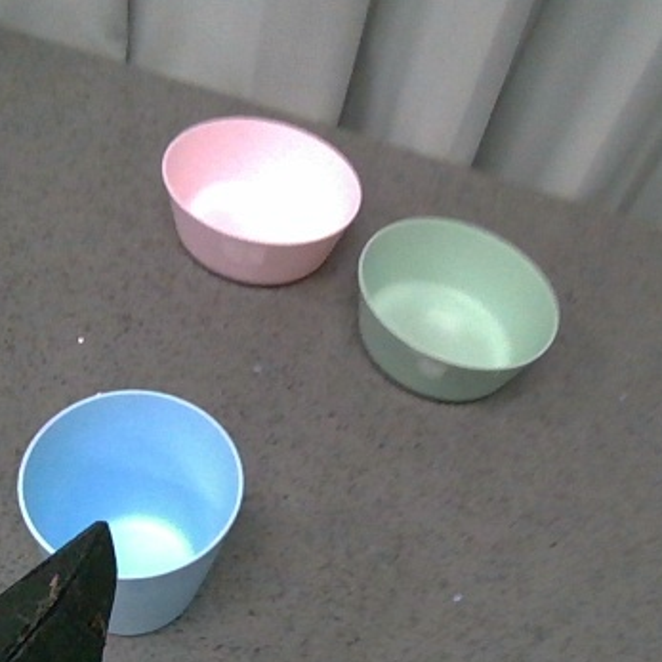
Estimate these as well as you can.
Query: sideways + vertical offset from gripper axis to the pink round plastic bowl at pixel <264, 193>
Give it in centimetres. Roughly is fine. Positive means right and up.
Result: -7, -8
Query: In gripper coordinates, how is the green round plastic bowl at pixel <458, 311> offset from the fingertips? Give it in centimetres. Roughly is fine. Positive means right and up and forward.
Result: 6, -14, 36
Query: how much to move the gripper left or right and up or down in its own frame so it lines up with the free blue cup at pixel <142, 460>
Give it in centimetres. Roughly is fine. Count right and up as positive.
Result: -10, -12
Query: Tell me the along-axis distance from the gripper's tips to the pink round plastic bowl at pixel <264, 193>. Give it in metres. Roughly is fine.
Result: 0.42
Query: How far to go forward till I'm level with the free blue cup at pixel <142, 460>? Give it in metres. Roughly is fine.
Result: 0.18
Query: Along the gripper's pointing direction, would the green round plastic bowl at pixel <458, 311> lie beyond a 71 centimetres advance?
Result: nope
